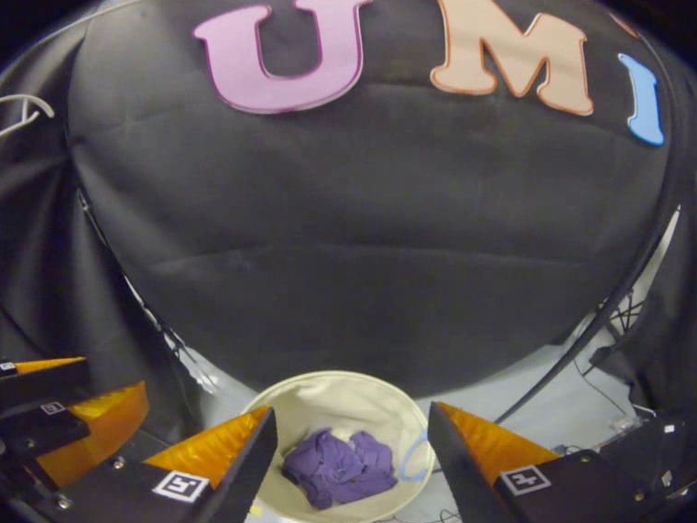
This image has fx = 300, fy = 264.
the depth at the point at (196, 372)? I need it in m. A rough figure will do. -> 1.09
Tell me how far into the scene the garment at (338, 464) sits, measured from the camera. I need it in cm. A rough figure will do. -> 56
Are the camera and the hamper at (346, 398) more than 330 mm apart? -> Yes
